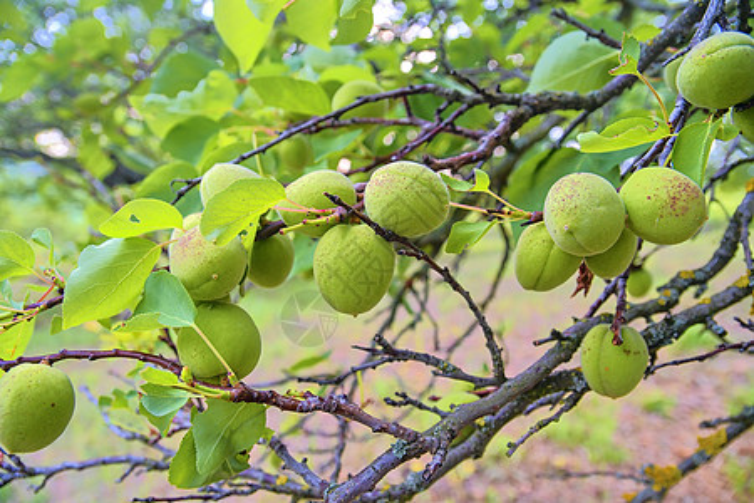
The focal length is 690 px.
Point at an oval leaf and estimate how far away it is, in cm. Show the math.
Location: (108, 279)
Endpoints: (64, 319), (151, 242)
Size in the image = sqrt((151 - 64)^2 + (319 - 242)^2) = 116 px
Real size ≈ 5.1 cm
Distance = focal length * real size / size in the image = 690 * 5.1 / 116 = 30.3 cm
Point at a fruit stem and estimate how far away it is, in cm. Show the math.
Location: (216, 354)
Endpoints: (193, 324), (237, 381)
Size in the image = sqrt((237 - 193)^2 + (381 - 324)^2) = 72 px
Real size ≈ 3.1 cm
Distance = focal length * real size / size in the image = 690 * 3.1 / 72 = 29.7 cm
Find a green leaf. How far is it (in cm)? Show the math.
Location: (188, 103)
Endpoints: (143, 116), (237, 89)
Size in the image = sqrt((237 - 143)^2 + (116 - 89)^2) = 98 px
Real size ≈ 6.8 cm
Distance = focal length * real size / size in the image = 690 * 6.8 / 98 = 47.9 cm
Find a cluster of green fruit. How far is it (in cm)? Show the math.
Location: (605, 223)
Endpoints: (515, 259), (701, 190)
Size in the image = sqrt((701 - 515)^2 + (259 - 190)^2) = 198 px
Real size ≈ 8.1 cm
Distance = focal length * real size / size in the image = 690 * 8.1 / 198 = 28.2 cm
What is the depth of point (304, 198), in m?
0.310
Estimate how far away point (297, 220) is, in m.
0.314
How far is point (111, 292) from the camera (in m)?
0.304
